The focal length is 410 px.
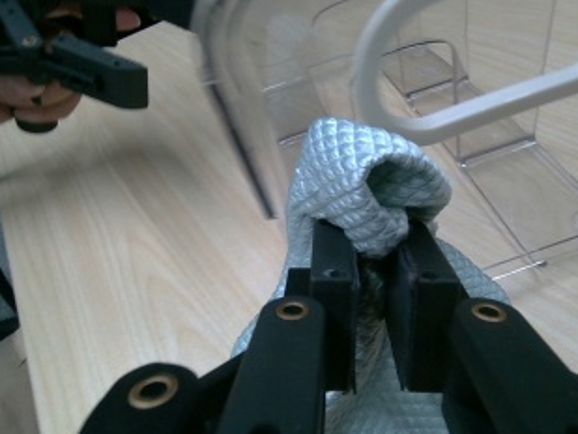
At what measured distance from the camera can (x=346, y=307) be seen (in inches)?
2.84

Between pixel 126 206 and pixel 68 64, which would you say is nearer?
pixel 68 64

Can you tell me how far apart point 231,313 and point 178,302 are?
31mm

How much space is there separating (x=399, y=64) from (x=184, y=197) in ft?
0.66

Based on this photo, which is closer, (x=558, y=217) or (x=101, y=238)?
(x=558, y=217)

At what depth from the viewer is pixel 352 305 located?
7.2 centimetres

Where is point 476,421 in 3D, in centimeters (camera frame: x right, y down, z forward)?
(2.8, 3.1, 5.9)

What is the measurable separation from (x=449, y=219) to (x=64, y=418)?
202 millimetres

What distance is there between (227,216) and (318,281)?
0.605 ft

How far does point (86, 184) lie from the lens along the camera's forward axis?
31.4 centimetres

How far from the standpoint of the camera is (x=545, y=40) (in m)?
0.30

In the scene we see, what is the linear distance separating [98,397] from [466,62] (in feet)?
1.06

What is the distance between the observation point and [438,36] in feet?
1.13

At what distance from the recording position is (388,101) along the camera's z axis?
0.29 meters

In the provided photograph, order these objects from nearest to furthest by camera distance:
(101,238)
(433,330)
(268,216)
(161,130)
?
(433,330), (268,216), (101,238), (161,130)

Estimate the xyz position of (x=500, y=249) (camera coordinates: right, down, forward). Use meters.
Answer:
(0.101, 0.016, 0.186)

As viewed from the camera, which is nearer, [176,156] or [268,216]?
[268,216]

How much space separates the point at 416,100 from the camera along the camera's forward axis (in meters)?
0.29

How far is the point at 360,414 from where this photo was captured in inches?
3.65

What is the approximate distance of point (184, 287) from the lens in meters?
0.22

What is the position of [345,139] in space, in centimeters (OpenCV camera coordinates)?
(1.2, -1.7, 8.7)

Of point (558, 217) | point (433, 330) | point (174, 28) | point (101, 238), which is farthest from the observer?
point (174, 28)
